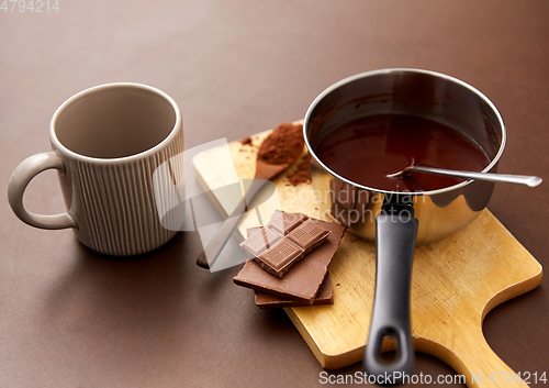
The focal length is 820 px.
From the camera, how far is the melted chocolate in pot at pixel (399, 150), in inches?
Around 27.0 in.
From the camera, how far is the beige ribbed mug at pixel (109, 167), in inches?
Around 23.1 in.
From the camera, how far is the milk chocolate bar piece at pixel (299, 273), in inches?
Around 23.9 in.
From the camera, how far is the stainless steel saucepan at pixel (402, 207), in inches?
Around 23.0 in.
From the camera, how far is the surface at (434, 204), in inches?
Around 23.2 in.
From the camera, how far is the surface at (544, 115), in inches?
Around 31.3 in.
